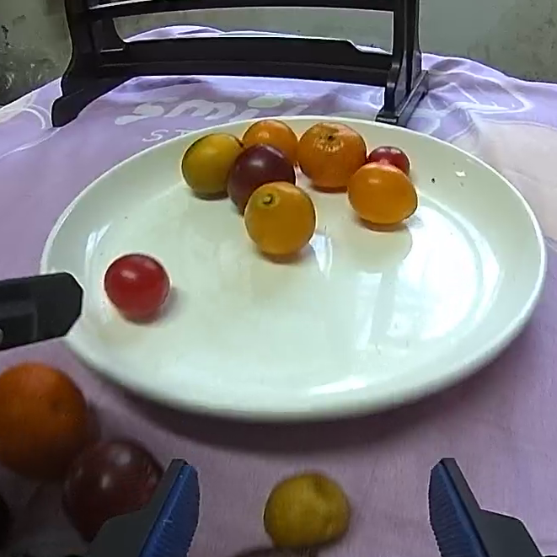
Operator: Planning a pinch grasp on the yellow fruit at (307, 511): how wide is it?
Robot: 2.9 centimeters
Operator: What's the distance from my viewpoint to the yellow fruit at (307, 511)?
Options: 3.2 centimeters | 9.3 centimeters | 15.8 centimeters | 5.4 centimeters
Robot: 15.8 centimeters
